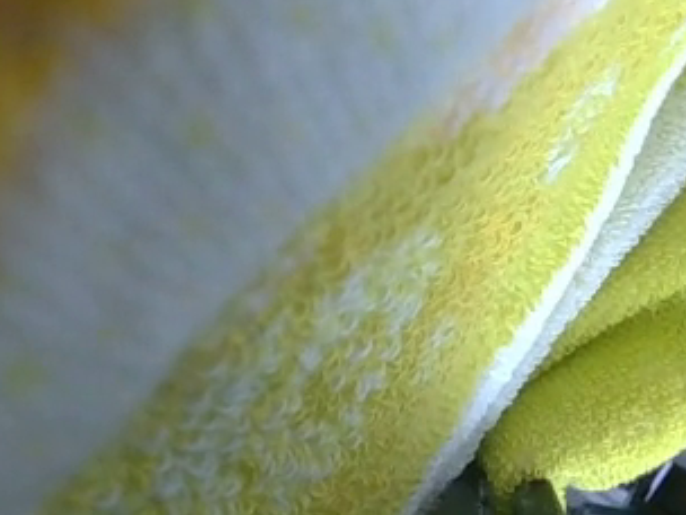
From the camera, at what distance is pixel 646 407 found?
5.14 inches

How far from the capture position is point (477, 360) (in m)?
0.13

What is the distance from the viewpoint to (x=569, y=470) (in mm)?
131

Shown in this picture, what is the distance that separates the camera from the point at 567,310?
0.13 m

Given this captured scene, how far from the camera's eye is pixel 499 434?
133mm

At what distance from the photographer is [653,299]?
0.13 m

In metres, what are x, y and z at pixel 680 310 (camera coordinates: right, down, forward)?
(0.054, 0.008, 0.135)

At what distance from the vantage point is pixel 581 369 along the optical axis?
5.30 inches

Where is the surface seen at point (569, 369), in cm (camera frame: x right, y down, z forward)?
(3.6, 1.7, 13.5)

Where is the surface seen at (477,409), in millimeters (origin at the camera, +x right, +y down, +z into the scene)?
(20, 23, 130)

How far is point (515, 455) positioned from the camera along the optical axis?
0.430ft

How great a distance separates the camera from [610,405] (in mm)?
131
